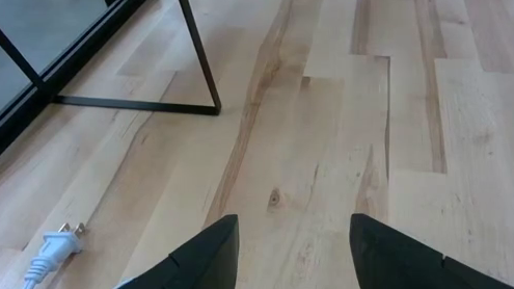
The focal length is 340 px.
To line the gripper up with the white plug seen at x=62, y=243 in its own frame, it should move 15.2 cm to the left and 7.4 cm down.
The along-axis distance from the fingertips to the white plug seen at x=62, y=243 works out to 10.4 cm.
